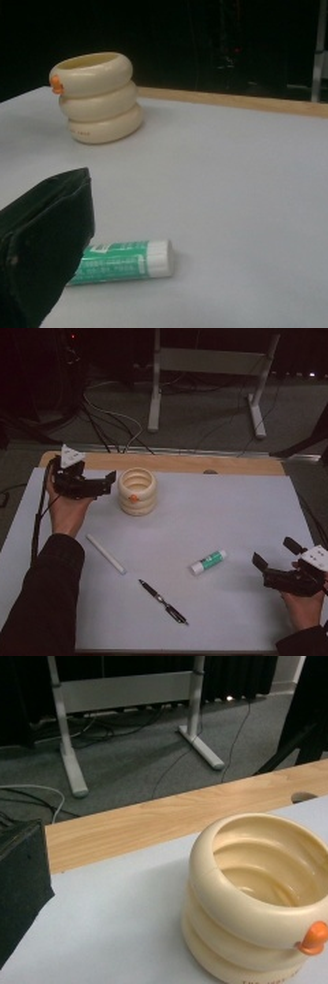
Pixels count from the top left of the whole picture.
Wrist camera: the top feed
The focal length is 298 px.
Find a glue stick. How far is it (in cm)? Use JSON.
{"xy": [123, 261], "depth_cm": 19.9}
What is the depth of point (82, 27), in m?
1.128
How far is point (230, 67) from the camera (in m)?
1.914
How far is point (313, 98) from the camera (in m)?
1.674
